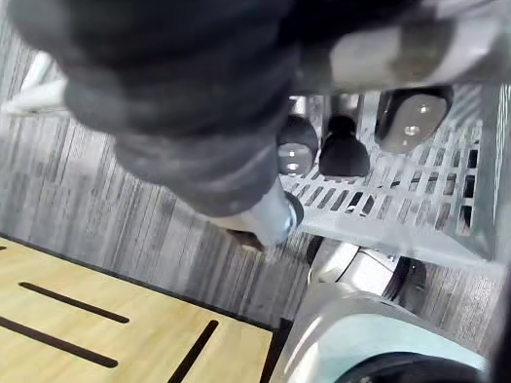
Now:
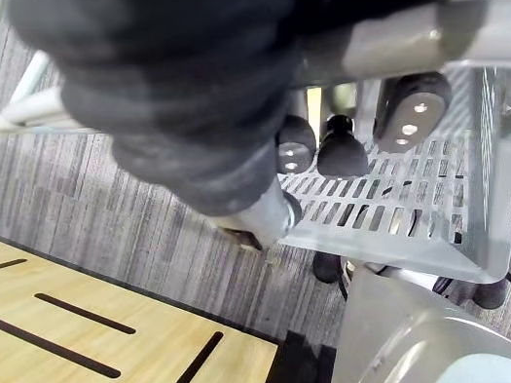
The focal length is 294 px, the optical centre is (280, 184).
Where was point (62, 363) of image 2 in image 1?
[57, 354]
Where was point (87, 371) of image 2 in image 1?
[83, 362]
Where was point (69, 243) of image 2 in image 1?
[50, 229]
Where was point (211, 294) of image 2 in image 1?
[203, 283]
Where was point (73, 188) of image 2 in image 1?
[54, 173]
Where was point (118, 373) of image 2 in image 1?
[115, 363]
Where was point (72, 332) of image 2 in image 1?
[63, 322]
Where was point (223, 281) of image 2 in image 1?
[215, 269]
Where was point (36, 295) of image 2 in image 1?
[20, 284]
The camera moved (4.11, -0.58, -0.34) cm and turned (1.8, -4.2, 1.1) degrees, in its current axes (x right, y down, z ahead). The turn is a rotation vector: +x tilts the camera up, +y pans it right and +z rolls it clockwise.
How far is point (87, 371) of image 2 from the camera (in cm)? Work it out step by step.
In image 1: (83, 362)
Lens distortion: small
With the camera's turn undone = (83, 362) rotated by (-1.8, 4.2, -1.1) degrees = (113, 370)
Shift in x = 113 - 87 = 26 px
Pixels from centre = 113 - 280 = -167 px
Depth = (focal length × move right - pixels from centre × move ahead) / shift = (294 × 4.11 - (-167) × (-0.34)) / 26 = (1208.34 - 56.78) / 26 = 1151.56 / 26 = 44.3 cm
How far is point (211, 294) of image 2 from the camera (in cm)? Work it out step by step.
In image 1: (203, 283)
Lens distortion: small
With the camera's turn undone = (203, 283) rotated by (-1.8, 4.2, -1.1) degrees = (227, 293)
Shift in x = 227 - 211 = 16 px
Pixels from centre = 227 - 280 = -53 px
Depth = (focal length × move right - pixels from centre × move ahead) / shift = (294 × 4.11 - (-53) × (-0.34)) / 16 = (1208.34 - 18.02) / 16 = 1190.32 / 16 = 74.4 cm
